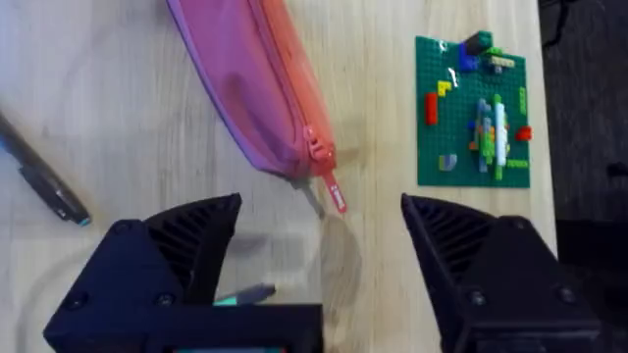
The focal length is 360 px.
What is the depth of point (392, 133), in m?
0.371
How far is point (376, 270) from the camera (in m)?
0.352
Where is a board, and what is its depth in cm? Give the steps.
Position in the image: (471, 112)
Edge pixels: (472, 35), (475, 186)
Size in pixels = sqrt((475 - 472)^2 + (186 - 35)^2) = 151 px
Real size: about 16.4 cm
Distance from the camera = focal length * real size / size in pixels = 360 * 16.4 / 151 = 39.1 cm
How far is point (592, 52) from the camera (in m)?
1.884
